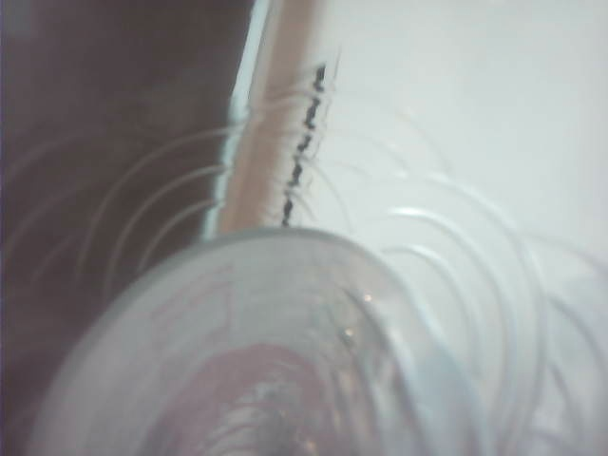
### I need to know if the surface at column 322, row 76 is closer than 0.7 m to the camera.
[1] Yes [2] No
1

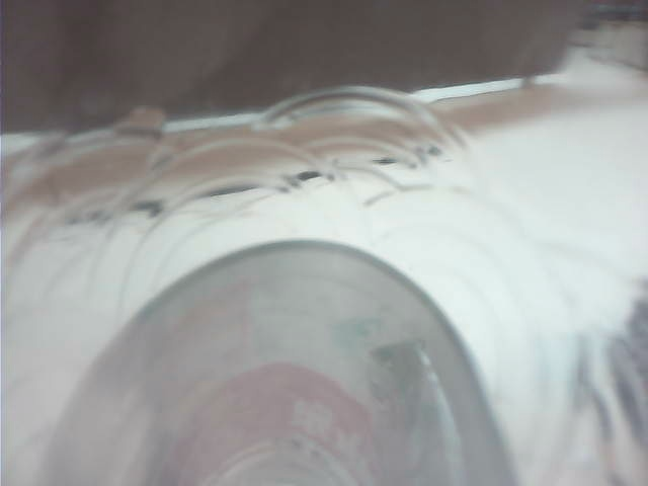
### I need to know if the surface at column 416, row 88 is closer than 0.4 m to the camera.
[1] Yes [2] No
2

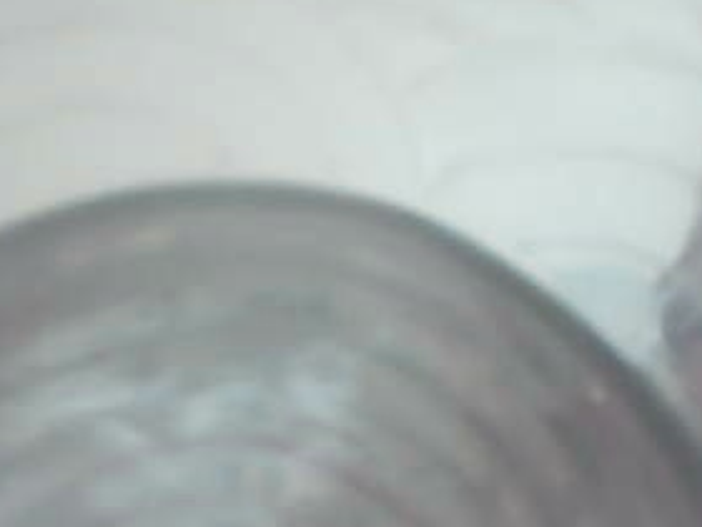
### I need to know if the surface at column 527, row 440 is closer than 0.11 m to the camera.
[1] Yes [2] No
2

